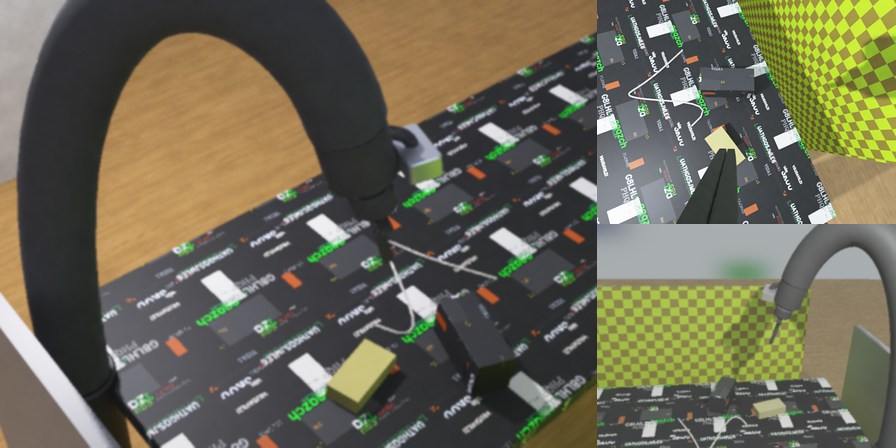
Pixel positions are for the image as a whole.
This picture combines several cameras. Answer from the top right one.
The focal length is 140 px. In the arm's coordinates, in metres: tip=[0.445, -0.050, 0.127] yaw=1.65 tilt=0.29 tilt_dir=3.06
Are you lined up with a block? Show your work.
Block: pixel (723, 142)
Where the gripper would land: (730, 143)
Error right in the picture ≈ -0.015 m
Error up in the picture ≈ 0.001 m
Picture right, in the arm's axes = (cos(yaw), sin(yaw)) = (cos(1.65), sin(1.65)) = (-0.079, 0.997)
Picture up, in the arm's axes = (-sin(yaw), cos(yaw)) = (-0.997, -0.079)
Move = error right × picture right + error up × picture up = -0.015 × (-0.079, 0.997) + 0.001 × (-0.997, -0.079) = (0.000, -0.015) m
New position = tip + move = (0.445, -0.050) + (0.000, -0.015) = (0.445, -0.065) m
Distance to move = √(0.000² + (-0.015)²) = 0.015 m
Lined up (within 0.02 m)? 0.015 < 0.02, so yes
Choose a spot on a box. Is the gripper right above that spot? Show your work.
Box: pixel (726, 82)
Where the gripper would land: (730, 143)
Error right in the picture ≈ -0.012 m
Error up in the picture ≈ 0.124 m
Picture right, in the arm's axes = (cos(yaw), sin(yaw)) = (cos(1.65), sin(1.65)) = (-0.079, 0.997)
Picture up, in the arm's axes = (-sin(yaw), cos(yaw)) = (-0.997, -0.079)
Move = error right × picture right + error up × picture up = -0.012 × (-0.079, 0.997) + 0.124 × (-0.997, -0.079) = (-0.123, -0.022) m
New position = tip + move = (0.445, -0.050) + (-0.123, -0.022) = (0.322, -0.072) m
Distance to move = √((-0.123)² + (-0.022)²) = 0.125 m
Lined up (within 0.02 m)? 0.125 ≥ 0.02, so no
